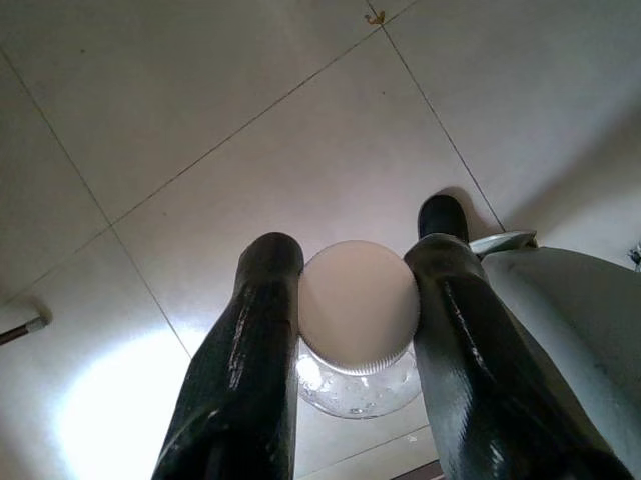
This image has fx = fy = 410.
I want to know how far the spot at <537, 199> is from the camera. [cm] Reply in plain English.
The camera sees the spot at <537, 199> at a depth of 59.0 centimeters.

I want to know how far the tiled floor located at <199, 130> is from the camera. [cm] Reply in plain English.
The camera sees the tiled floor located at <199, 130> at a depth of 67.2 centimeters.

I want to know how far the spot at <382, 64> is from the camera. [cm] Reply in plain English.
The camera sees the spot at <382, 64> at a depth of 59.6 centimeters.

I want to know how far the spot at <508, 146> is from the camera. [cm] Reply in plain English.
The camera sees the spot at <508, 146> at a depth of 58.4 centimeters.

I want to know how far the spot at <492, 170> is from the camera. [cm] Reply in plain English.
The camera sees the spot at <492, 170> at a depth of 59.4 centimeters.

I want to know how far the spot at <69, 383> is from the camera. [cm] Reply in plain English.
The camera sees the spot at <69, 383> at a depth of 85.9 centimeters.

